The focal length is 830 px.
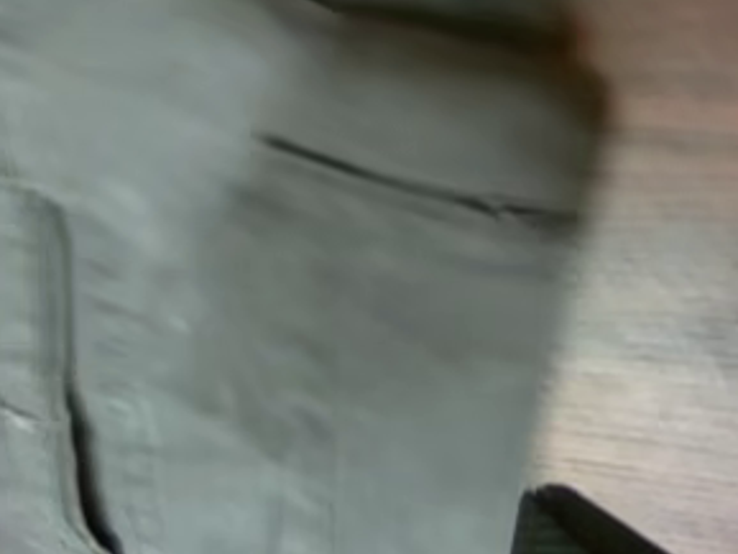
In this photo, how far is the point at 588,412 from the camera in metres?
0.182

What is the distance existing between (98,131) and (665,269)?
0.392 ft

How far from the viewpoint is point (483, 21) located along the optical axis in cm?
14.9

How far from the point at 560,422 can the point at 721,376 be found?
33 mm

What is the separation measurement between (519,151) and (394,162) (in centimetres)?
2.3

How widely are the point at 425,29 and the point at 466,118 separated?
0.018 metres

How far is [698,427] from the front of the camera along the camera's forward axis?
17.7 cm

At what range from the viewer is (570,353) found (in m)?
0.177

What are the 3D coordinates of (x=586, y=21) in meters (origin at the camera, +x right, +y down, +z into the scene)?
(0.036, -0.043, 0.145)

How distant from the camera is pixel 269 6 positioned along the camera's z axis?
0.156 m

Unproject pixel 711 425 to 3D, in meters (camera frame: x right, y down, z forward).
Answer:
(0.066, 0.029, 0.176)

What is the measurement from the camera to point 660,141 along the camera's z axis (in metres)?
0.151

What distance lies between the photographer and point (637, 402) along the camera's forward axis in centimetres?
17.8

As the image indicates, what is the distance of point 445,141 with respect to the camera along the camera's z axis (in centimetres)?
15.8

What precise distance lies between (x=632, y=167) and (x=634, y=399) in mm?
50

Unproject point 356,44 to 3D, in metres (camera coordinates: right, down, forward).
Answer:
(-0.003, -0.044, 0.155)

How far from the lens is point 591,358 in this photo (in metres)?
0.176
